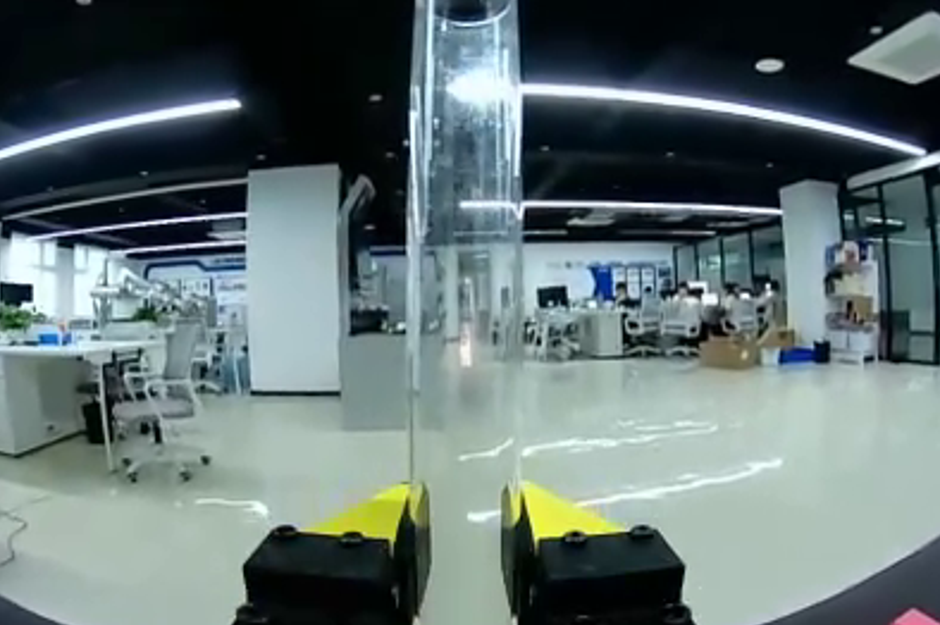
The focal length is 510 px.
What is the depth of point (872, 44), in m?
2.470
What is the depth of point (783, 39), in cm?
271.3
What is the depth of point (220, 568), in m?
1.555
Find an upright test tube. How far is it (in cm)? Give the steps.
Location: (466, 230)
Opposite edges: (412, 388), (526, 386)
Span in pixels = sqrt((526 - 412)^2 + (388 - 386)^2) = 114 px
Real span ≈ 2.2 cm
Distance = focal length * real span / span in pixels = 510 * 2.2 / 114 = 9.8 cm
